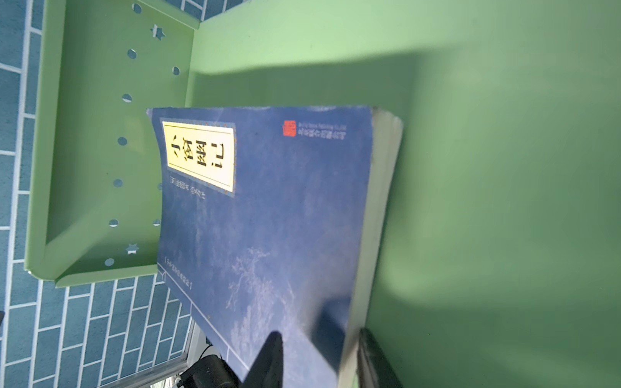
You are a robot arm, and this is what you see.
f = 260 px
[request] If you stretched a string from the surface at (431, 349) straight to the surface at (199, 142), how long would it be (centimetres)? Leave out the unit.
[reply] 14.0
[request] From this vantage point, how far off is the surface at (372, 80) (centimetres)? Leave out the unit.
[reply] 10.1
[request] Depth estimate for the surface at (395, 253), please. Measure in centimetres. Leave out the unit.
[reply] 9.4
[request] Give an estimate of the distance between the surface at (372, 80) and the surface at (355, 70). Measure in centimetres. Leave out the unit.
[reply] 1.0
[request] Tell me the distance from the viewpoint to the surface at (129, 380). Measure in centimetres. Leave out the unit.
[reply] 71.8
